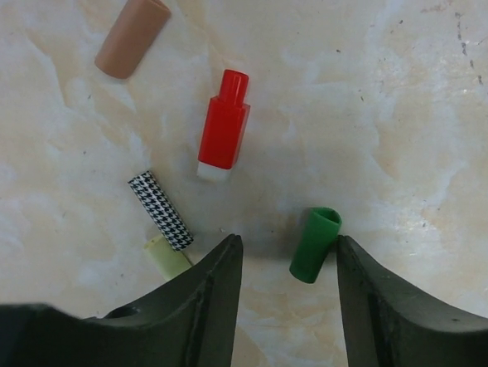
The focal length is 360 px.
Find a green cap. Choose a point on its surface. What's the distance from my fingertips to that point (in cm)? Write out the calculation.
Where the fingertips would meet: at (289, 245), depth: about 14.9 cm
Green cap: at (316, 242), depth: about 14.2 cm
Ahead = object depth - fingertip depth = 14.2 - 14.9 = -0.7 cm
Right of the fingertips: about 1.1 cm
Down from the fingertips: about -0.2 cm
Distance = sqrt(ahead^2 + right^2 + down^2) = sqrt((-0.7)^2 + 1.1^2 + (-0.2)^2) = 1.3 cm
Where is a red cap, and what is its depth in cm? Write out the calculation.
Location: (224, 124)
Edges: (211, 179), (238, 71)
Span in pixels = sqrt((238 - 211)^2 + (179 - 71)^2) = 111 px
True span: about 4.0 cm
Depth = focal length * true span / span in pixels = 360 * 4.0 / 111 = 13.0 cm
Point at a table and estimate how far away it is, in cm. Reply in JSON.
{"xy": [471, 124], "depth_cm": 12.9}
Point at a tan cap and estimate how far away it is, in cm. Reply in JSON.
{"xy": [131, 37], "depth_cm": 12.1}
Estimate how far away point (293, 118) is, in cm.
13.4
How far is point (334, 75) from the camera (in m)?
0.127
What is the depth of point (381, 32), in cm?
12.0
